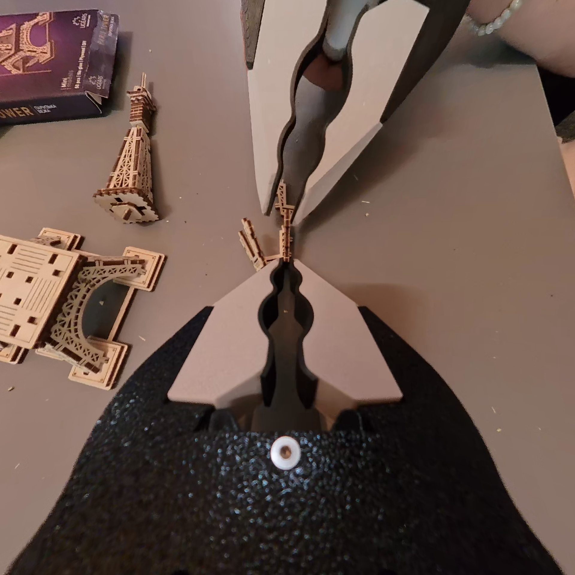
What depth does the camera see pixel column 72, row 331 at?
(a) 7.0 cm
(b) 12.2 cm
b

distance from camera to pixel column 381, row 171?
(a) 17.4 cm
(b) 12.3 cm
a

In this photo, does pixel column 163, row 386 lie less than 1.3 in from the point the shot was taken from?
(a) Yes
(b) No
b

